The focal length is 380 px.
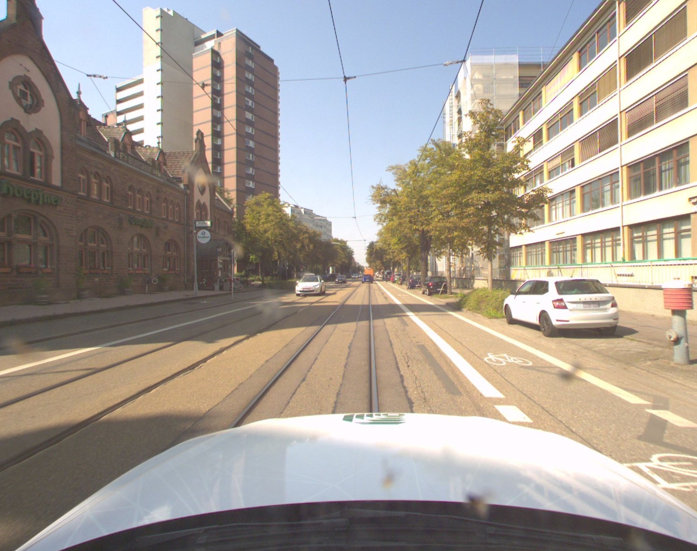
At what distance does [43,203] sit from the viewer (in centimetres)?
1771

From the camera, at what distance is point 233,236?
46923 mm

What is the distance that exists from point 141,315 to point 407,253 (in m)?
35.9

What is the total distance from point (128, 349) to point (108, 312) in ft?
31.4

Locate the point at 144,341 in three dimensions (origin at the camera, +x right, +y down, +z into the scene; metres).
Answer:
(-4.85, 1.55, 9.40)

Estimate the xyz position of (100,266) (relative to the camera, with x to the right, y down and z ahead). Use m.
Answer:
(-13.92, -0.54, 22.20)

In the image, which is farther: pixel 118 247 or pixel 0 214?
pixel 118 247

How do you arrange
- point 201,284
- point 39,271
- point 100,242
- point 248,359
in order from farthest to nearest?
point 201,284 → point 100,242 → point 39,271 → point 248,359

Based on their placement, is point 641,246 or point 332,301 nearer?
point 332,301

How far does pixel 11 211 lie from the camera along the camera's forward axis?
53.3 ft

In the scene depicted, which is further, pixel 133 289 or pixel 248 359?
pixel 133 289

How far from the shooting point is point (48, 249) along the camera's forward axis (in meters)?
18.4

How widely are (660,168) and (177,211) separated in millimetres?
36030

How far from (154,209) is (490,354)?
26.7 meters

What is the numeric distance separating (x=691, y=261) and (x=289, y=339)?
2332 centimetres

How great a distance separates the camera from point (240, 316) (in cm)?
1508

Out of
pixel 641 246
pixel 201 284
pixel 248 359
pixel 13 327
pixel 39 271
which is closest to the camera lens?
pixel 248 359

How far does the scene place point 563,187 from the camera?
110ft

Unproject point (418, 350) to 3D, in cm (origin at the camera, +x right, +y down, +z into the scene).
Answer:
(140, 146, 743)

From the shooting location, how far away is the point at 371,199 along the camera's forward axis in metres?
32.9

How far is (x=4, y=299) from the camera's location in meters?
15.9

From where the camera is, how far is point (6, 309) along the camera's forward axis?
1510cm

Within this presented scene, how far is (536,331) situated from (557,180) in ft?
101
